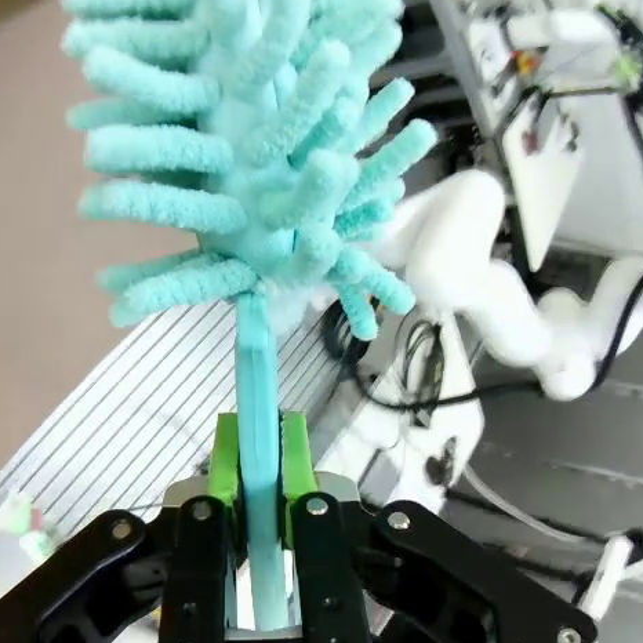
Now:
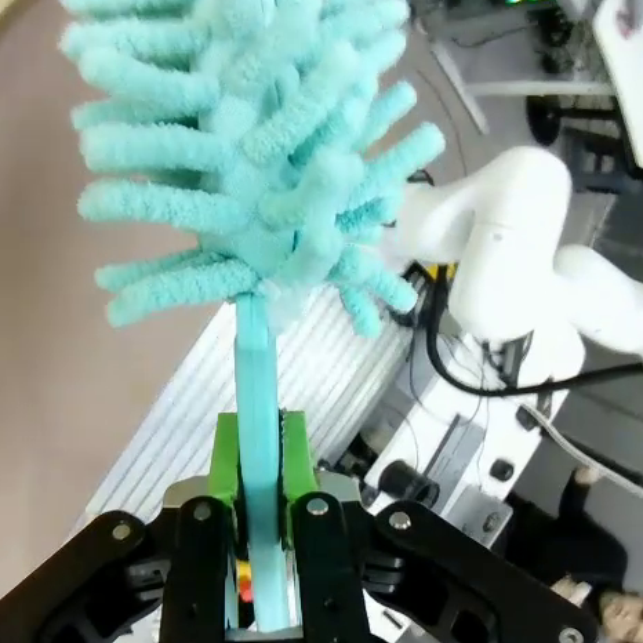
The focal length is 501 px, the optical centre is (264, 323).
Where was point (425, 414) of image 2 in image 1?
[353, 437]
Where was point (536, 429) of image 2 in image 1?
[442, 487]
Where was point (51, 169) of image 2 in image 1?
hidden
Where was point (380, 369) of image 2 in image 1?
[309, 394]
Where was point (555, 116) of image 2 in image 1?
hidden
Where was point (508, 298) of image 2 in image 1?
[458, 271]
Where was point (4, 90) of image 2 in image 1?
hidden
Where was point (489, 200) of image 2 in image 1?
[439, 202]
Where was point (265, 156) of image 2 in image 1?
moved
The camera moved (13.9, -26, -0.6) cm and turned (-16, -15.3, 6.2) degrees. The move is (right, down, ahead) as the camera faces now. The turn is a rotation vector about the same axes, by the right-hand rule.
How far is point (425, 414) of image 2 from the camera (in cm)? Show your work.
Same point in image 1: (353, 437)
Lens distortion: too large to triangulate
Depth by eye ≈ 96.1 cm
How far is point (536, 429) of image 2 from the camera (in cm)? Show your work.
Same point in image 1: (442, 487)
Lens distortion: too large to triangulate
Depth by eye ≈ 124.1 cm
